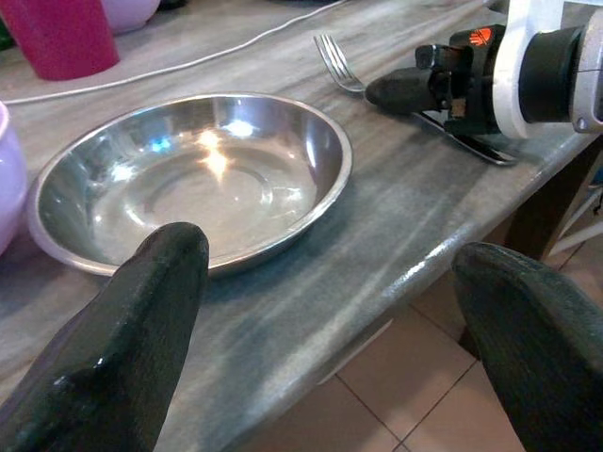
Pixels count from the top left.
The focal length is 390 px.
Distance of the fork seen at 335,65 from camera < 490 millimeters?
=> Yes
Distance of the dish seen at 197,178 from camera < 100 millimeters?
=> No
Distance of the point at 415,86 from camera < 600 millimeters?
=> Yes
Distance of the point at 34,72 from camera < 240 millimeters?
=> No
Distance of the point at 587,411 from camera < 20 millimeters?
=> No
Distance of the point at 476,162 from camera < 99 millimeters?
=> No
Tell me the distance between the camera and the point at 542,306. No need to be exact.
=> 68 millimeters
